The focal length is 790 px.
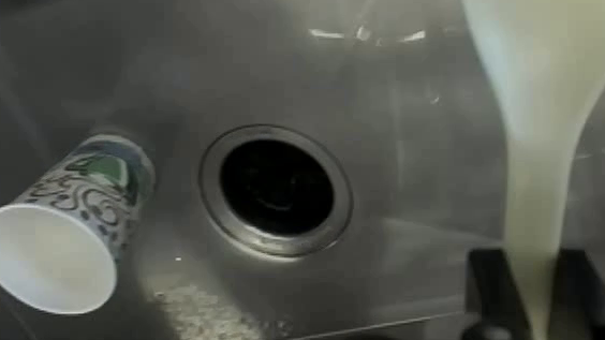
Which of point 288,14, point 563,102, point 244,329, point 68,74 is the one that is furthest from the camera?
point 244,329

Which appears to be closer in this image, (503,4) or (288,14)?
(503,4)

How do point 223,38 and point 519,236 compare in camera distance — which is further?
point 223,38

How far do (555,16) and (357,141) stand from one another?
0.382 m

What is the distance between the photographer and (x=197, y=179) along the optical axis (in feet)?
1.951

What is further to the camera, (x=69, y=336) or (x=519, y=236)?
(x=69, y=336)

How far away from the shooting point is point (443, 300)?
23.18 inches

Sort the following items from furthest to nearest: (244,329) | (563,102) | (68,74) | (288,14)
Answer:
(244,329), (68,74), (288,14), (563,102)

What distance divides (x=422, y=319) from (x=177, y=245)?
201mm

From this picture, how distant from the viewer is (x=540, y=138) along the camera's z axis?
0.539 ft

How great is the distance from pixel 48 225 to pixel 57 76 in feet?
0.380

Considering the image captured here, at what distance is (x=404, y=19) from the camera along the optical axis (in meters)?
0.487

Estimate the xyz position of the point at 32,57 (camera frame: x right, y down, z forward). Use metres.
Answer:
(-0.182, -0.076, 0.567)

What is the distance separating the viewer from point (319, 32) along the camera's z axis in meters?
0.505

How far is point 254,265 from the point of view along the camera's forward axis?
2.041ft

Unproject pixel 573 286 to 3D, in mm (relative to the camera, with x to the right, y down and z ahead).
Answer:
(52, 22, 145)

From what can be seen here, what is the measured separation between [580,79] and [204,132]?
426mm

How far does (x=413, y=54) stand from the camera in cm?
49.8

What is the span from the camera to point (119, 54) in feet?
1.803

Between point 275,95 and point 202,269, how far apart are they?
174 mm

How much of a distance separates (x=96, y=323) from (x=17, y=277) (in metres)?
0.181

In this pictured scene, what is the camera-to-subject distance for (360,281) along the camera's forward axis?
59.9cm

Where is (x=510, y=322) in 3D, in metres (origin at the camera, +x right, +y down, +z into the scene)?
(0.035, 0.026, 0.128)
